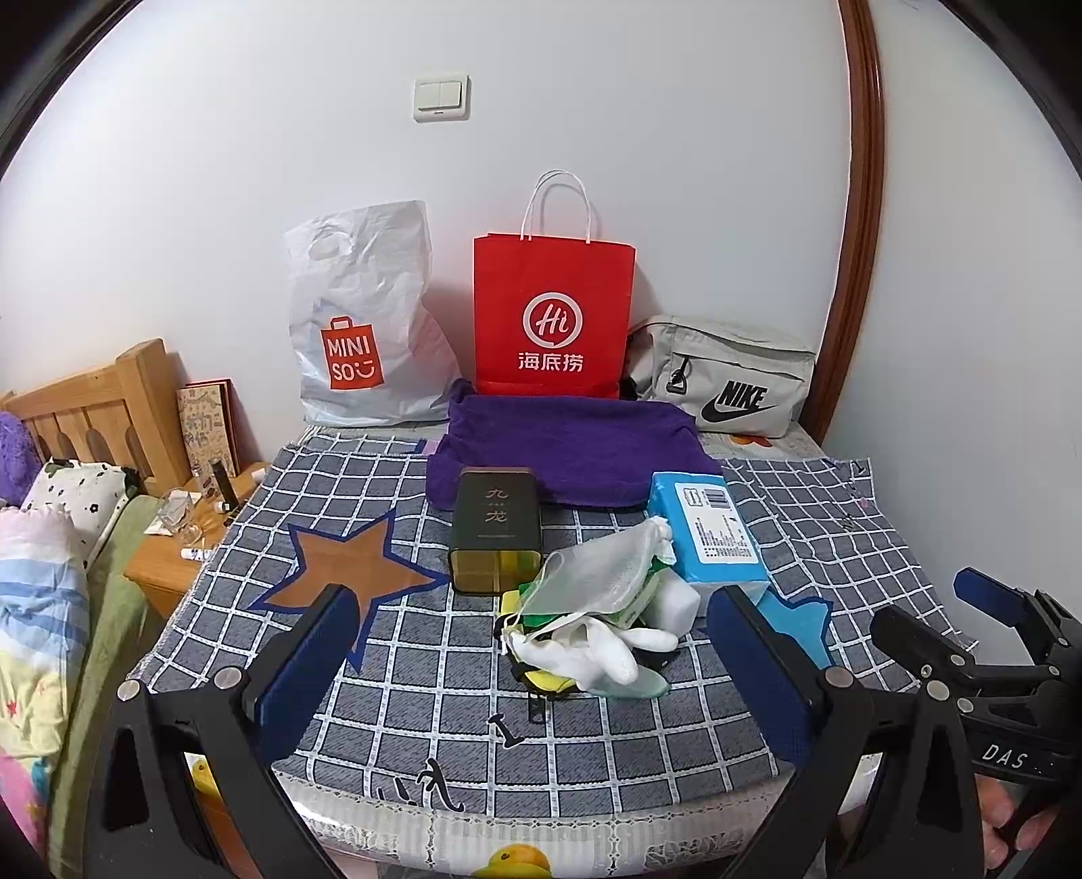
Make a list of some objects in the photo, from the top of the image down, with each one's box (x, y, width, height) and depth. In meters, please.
- red paper bag: [474, 170, 161, 228], 0.565 m
- white plastic bag: [285, 201, 175, 226], 0.497 m
- white nike bag: [628, 315, 187, 122], 0.600 m
- purple towel: [426, 380, 294, 129], 0.564 m
- blue white tissue pack: [647, 472, 123, 144], 0.351 m
- white glove: [506, 615, 172, 83], 0.258 m

